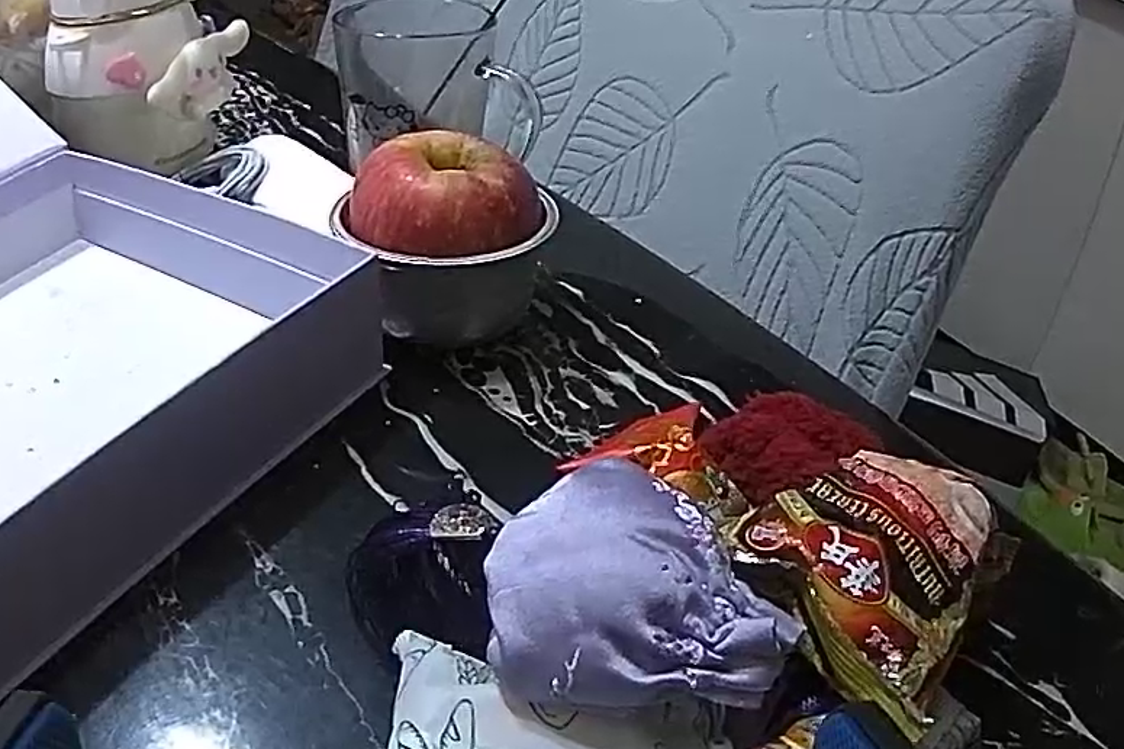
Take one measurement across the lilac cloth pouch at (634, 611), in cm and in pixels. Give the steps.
Real size ≈ 5.9 cm
Edge pixels: (528, 710), (716, 537)
Size in the image = √((716 − 528)² + (710 − 537)²) = 255 px
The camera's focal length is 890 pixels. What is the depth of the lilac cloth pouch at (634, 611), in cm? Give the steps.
Distance = focal length × real size ÷ size in the image = 890 × 5.9 ÷ 255 = 20.6 cm
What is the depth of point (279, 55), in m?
0.727
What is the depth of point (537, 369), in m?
0.384
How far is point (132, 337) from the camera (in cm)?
39.5
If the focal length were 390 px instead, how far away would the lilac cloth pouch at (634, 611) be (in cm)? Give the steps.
Distance = focal length × real size ÷ size in the image = 390 × 5.9 ÷ 255 = 9.0 cm
